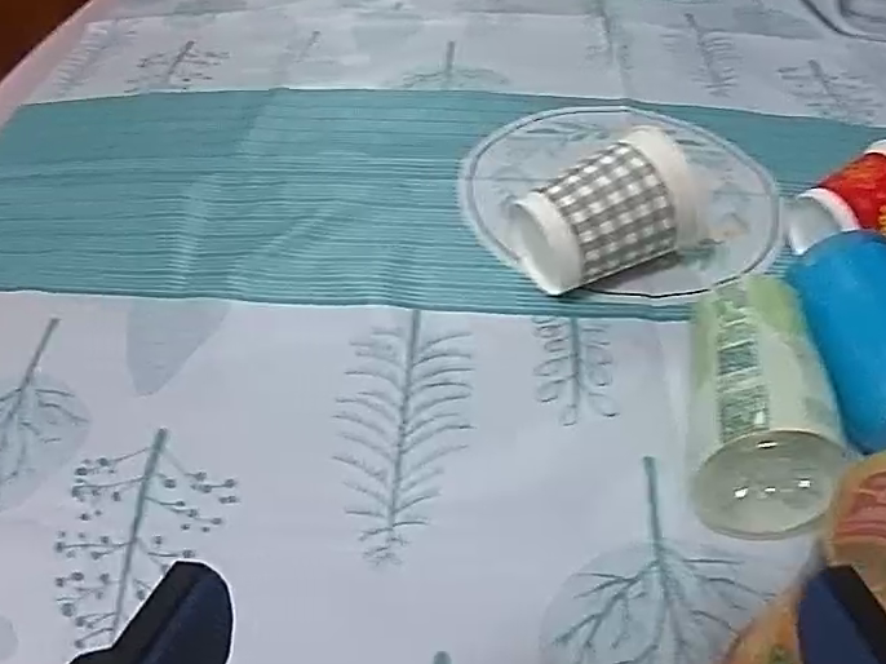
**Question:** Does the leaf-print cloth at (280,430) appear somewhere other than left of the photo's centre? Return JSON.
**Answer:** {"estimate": "no"}

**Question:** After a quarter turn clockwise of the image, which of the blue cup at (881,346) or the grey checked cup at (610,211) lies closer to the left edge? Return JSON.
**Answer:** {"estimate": "the blue cup"}

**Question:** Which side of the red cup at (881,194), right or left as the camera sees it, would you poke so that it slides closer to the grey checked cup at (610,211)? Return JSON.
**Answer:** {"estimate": "right"}

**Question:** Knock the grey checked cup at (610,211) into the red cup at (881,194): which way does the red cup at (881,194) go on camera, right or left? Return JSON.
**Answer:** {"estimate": "right"}

